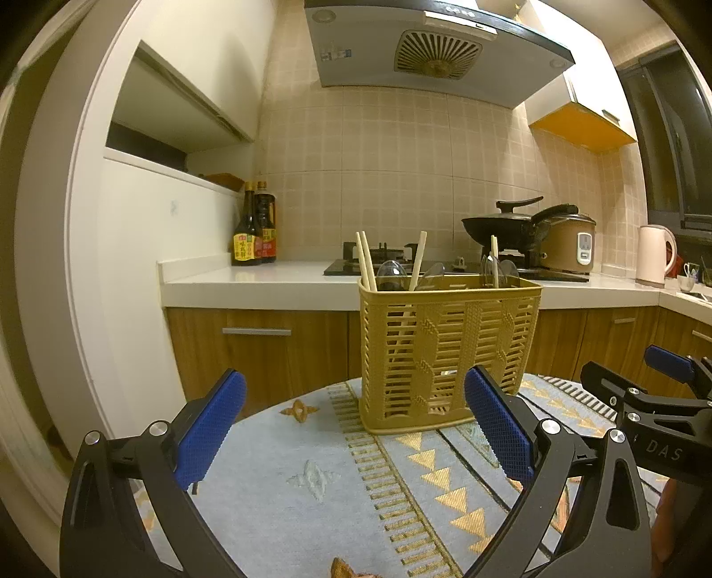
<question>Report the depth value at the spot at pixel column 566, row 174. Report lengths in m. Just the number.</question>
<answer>0.970</answer>
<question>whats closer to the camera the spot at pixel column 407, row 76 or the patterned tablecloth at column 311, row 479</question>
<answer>patterned tablecloth at column 311, row 479</answer>
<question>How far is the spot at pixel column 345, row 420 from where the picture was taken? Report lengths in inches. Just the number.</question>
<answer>10.6</answer>
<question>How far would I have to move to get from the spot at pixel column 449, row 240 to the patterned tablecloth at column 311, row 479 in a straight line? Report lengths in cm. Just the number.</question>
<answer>102.0</answer>
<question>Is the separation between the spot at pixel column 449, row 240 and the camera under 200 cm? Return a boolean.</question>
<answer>True</answer>
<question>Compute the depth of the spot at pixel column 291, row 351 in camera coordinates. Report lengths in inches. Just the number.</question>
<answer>19.8</answer>
